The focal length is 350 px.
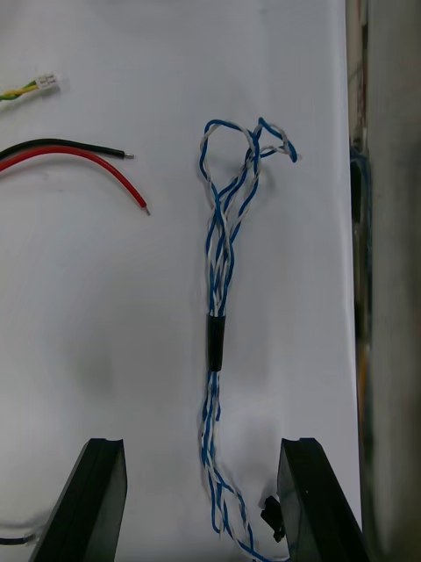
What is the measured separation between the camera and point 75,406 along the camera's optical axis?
12.3 cm

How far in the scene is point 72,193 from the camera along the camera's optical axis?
0.359ft

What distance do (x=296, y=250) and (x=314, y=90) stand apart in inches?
1.97

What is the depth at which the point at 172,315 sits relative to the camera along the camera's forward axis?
118 mm

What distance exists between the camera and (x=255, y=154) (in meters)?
0.109

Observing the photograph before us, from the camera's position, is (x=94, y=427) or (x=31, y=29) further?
(x=94, y=427)

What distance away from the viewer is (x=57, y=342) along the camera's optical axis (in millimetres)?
119

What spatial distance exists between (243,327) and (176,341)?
0.077ft

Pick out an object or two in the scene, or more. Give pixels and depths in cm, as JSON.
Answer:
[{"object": "dull black sleeve", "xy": [217, 342], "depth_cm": 11.9}]

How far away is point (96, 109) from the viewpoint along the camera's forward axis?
105 millimetres

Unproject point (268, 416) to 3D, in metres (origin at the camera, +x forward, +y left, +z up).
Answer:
(0.127, -0.024, -0.050)

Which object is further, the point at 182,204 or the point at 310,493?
the point at 182,204

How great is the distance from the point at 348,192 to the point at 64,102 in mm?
94

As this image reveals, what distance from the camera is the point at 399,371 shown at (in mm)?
109

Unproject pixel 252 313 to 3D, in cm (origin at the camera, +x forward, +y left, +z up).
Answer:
(11.9, -1.7, -1.1)

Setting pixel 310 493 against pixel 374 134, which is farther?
pixel 374 134

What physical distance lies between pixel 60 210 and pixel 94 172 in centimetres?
1.6

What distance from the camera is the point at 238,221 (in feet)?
0.371
